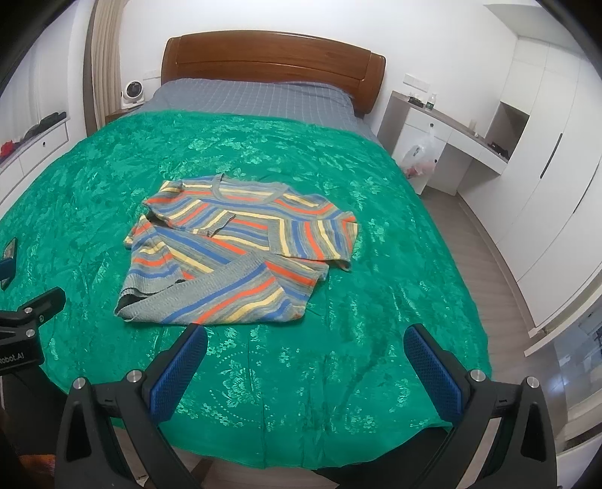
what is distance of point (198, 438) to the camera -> 8 in
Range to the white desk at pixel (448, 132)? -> 52 in
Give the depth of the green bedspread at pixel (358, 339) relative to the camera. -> 13 in
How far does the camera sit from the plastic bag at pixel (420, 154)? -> 57 in
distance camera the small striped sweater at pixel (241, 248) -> 16 in
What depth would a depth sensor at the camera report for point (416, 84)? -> 56 in
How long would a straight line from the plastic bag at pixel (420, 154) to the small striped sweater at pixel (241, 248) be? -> 64 in
